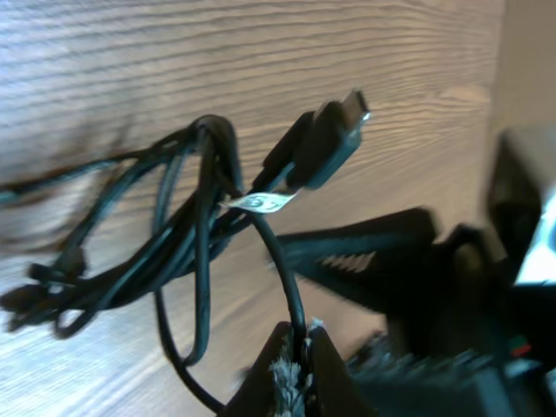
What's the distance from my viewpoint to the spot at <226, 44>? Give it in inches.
11.7
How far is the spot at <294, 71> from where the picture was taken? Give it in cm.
35.3
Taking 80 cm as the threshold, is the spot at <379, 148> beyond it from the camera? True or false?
false
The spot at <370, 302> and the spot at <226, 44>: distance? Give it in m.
0.224
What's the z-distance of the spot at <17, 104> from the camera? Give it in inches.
8.6
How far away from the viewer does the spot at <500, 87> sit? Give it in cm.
73.3
